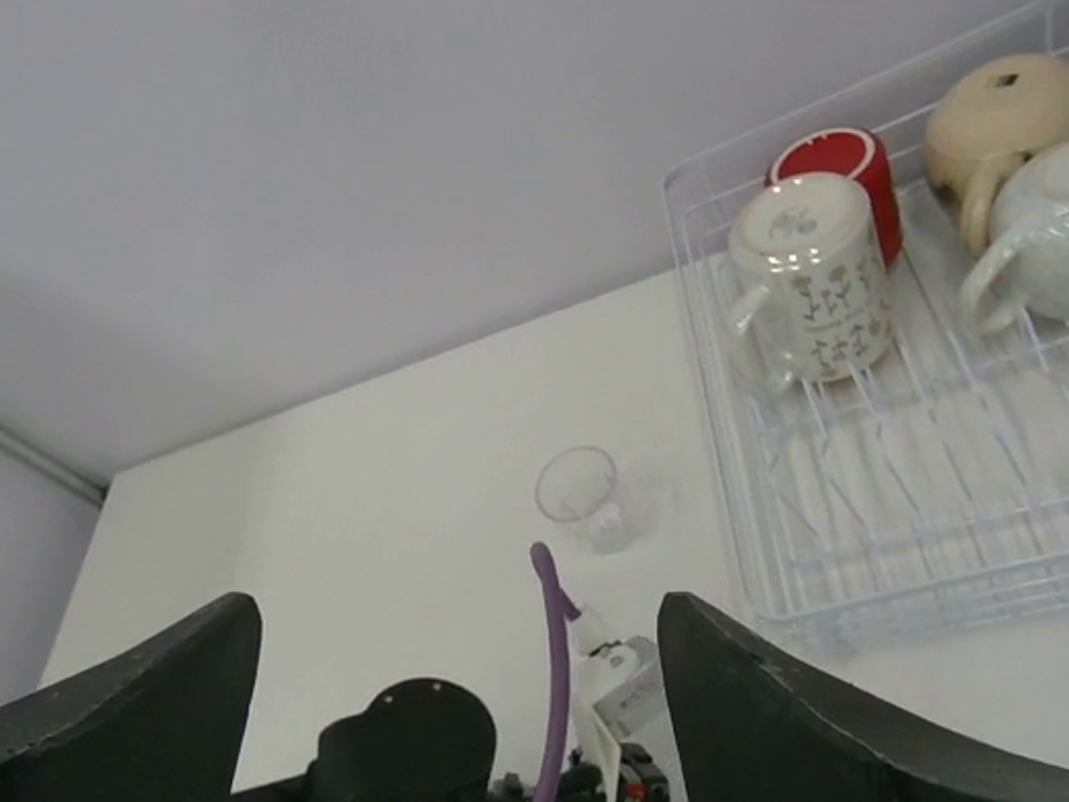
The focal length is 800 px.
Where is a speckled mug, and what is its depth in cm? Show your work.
Pixel: (1055, 260)
Opposite edges: (1045, 154), (1045, 315)
Size in pixels = 315 - 154 = 161 px
Actual size ≈ 9.6 cm
Depth = focal length · actual size / size in pixels = 800 · 9.6 / 161 = 47.7 cm
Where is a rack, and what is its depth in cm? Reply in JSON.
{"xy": [933, 490], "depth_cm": 51.9}
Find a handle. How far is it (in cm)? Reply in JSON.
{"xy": [988, 178], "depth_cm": 51.2}
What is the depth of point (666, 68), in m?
0.60
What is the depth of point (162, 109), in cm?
64.7
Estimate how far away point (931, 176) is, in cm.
56.3
